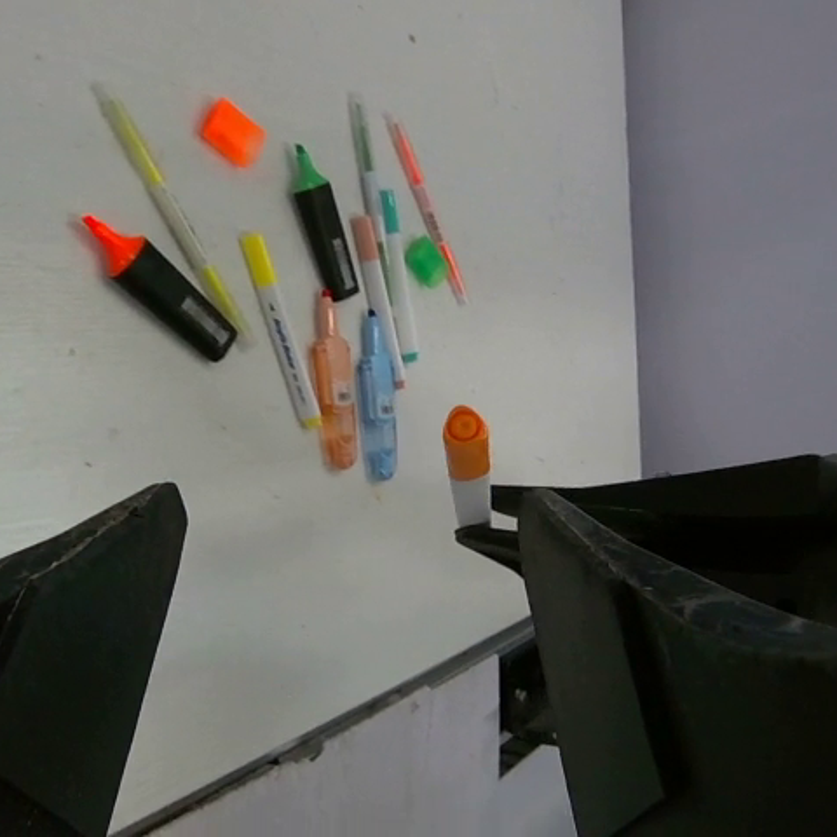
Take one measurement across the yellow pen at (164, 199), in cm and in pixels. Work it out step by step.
True size ≈ 15.2 cm
Opposite edges: (98, 83), (246, 342)
Apparent size = √((246 − 98)² + (342 − 83)²) = 298 px
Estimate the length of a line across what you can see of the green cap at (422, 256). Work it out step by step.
True size ≈ 3.8 cm
Opposite edges: (412, 240), (440, 283)
Apparent size = √((440 − 412)² + (283 − 240)²) = 51 px
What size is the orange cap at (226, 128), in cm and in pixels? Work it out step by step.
True size ≈ 3.4 cm
Opposite edges: (208, 113), (258, 155)
Apparent size = √((258 − 208)² + (155 − 113)²) = 65 px
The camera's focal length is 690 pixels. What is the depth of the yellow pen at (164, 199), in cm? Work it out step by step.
Distance = focal length × true size ÷ apparent size = 690 × 15.2 ÷ 298 = 35.2 cm
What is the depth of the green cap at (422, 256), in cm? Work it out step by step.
Distance = focal length × true size ÷ apparent size = 690 × 3.8 ÷ 51 = 51.4 cm
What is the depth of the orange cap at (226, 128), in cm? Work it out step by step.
Distance = focal length × true size ÷ apparent size = 690 × 3.4 ÷ 65 = 36.1 cm
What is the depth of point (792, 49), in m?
0.72
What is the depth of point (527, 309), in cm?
63.2
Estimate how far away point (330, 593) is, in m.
0.46
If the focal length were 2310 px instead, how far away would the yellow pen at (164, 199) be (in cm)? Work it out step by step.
Distance = focal length × true size ÷ apparent size = 2310 × 15.2 ÷ 298 = 117.8 cm
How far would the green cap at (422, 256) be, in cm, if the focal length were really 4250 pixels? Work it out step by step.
Distance = focal length × true size ÷ apparent size = 4250 × 3.8 ÷ 51 = 316.7 cm
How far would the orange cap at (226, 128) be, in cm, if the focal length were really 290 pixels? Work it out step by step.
Distance = focal length × true size ÷ apparent size = 290 × 3.4 ÷ 65 = 15.2 cm
